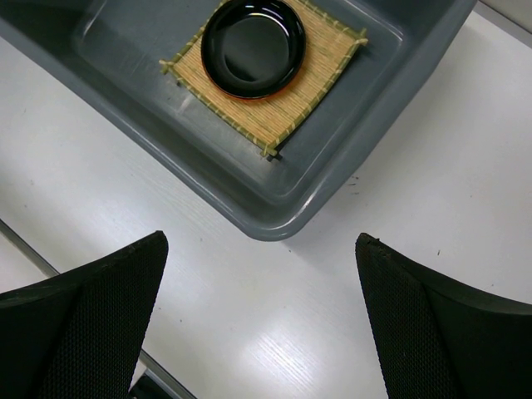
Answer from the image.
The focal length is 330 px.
Is the black plate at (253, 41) less than 6 in from where the fingers end? Answer yes or no.
=> no
